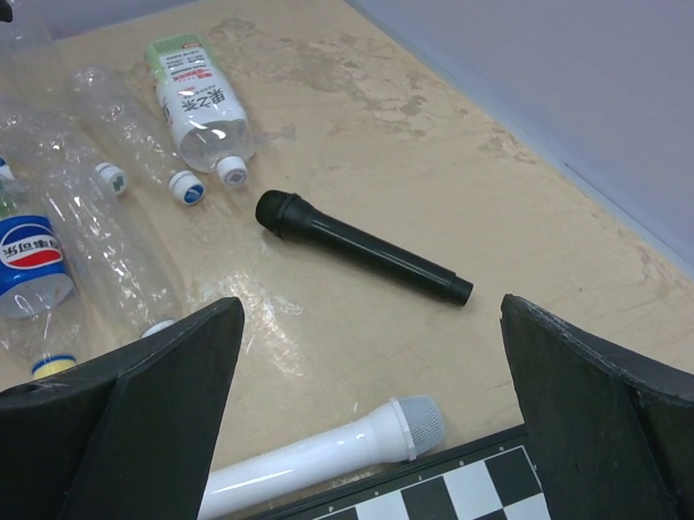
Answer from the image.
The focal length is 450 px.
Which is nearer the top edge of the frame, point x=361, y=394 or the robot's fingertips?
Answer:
The robot's fingertips.
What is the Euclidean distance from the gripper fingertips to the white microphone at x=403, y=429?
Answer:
22.6 cm.
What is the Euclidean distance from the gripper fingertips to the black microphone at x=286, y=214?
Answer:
31.8 cm.
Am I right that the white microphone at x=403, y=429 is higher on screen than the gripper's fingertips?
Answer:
No.
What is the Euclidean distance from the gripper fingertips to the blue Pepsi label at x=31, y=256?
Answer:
39.5 cm.
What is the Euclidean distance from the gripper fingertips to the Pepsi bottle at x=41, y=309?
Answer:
36.5 cm.
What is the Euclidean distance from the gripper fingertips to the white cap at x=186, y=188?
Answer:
39.2 cm.
